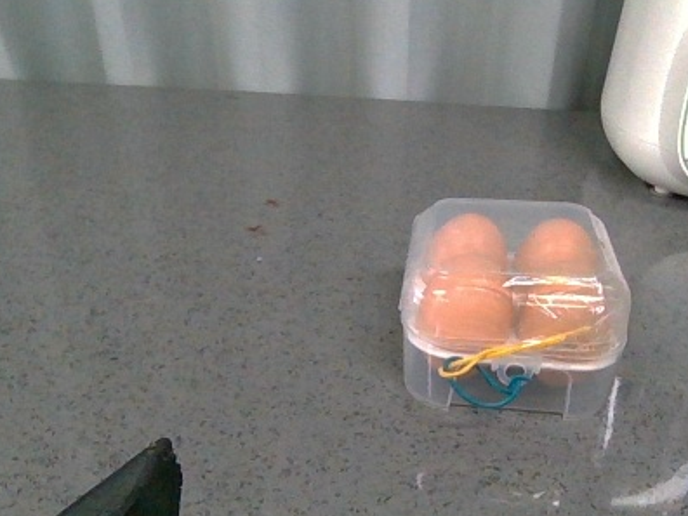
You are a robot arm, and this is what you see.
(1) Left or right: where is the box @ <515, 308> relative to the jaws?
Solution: Right.
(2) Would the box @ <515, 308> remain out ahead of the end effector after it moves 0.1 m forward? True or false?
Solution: True.
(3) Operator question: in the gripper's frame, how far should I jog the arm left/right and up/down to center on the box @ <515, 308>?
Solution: Right 0.041 m; down 0.076 m.
